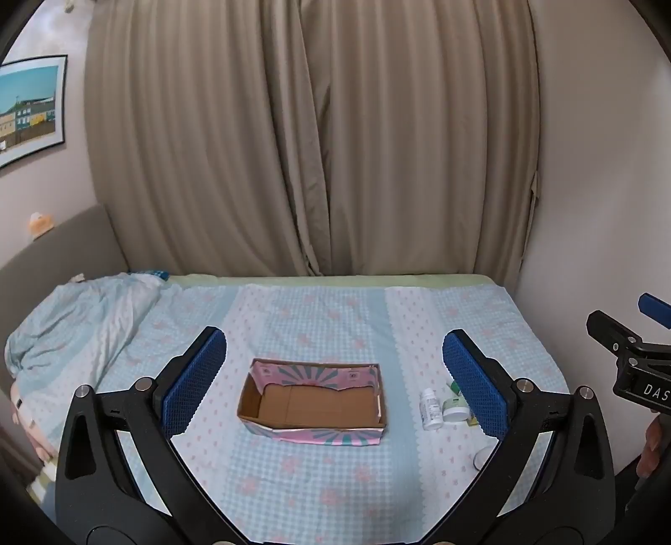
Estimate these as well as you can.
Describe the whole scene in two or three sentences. A bed with pastel patterned bedding sits in front of closed full-length curtains, with a framed picture on the left wall. An open cardboard box lies near the middle of the bed, with a white bottle and a few other small items to its right. Two black gripper fingers with blue textured pads reach in from the bottom, and part of another device is visible at the right edge.
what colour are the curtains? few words Beige-brown
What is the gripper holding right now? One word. Nothing
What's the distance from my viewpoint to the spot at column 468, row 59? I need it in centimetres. Roughly 64.4 centimeters
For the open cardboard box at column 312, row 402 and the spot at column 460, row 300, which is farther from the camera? The spot at column 460, row 300
